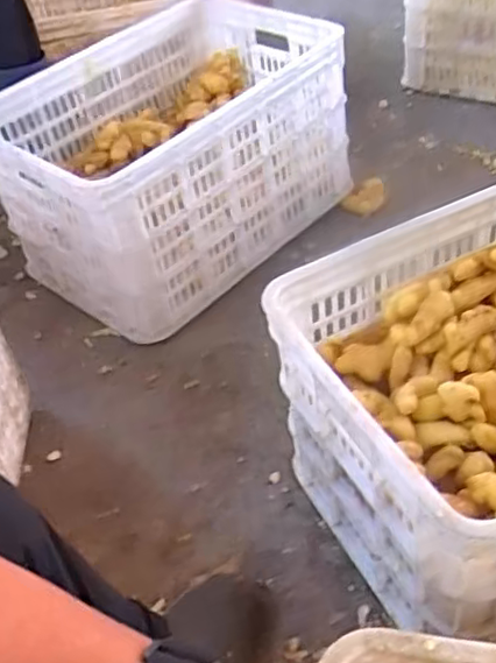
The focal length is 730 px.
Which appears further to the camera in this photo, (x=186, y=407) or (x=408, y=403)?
(x=186, y=407)

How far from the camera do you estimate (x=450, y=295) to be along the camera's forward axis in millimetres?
808

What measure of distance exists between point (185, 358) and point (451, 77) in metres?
0.904

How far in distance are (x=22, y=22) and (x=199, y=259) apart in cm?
52.8

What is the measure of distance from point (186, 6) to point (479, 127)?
646 mm

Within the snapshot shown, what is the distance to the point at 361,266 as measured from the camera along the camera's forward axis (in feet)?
2.560

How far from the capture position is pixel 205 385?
1.062 m

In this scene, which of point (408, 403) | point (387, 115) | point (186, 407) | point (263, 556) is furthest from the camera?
point (387, 115)

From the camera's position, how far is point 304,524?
2.832 feet

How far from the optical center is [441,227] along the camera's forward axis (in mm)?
797

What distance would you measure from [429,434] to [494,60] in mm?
1041

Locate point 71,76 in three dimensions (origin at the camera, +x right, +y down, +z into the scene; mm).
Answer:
(-287, -416, 1235)

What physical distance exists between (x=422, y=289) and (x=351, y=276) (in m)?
0.085

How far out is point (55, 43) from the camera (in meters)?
1.363

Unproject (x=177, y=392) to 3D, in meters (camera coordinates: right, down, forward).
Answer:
(-0.101, 0.088, 1.061)

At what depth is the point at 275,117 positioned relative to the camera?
111.7cm

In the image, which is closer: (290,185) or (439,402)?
(439,402)

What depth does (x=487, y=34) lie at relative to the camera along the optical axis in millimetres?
1455

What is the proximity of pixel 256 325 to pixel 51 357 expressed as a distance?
0.316 metres

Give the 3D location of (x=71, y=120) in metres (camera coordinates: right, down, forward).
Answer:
(-0.295, -0.353, 1.266)

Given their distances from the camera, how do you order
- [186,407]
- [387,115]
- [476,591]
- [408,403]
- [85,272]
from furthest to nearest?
[387,115]
[85,272]
[186,407]
[408,403]
[476,591]

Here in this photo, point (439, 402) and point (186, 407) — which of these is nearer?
point (439, 402)

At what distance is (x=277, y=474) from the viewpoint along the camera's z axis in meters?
0.920
